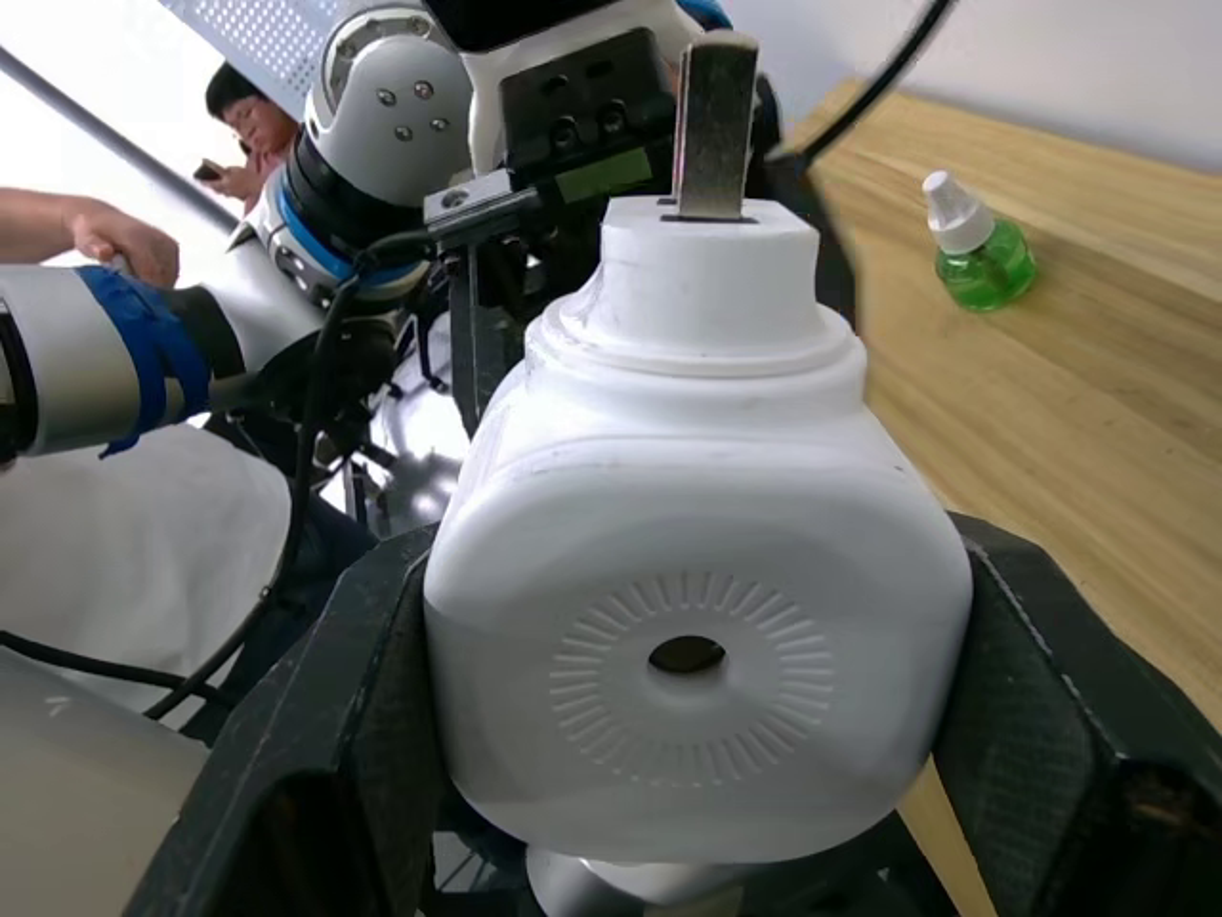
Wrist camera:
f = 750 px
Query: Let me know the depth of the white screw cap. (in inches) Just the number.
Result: 15.9
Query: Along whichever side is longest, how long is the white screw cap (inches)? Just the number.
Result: 1.8
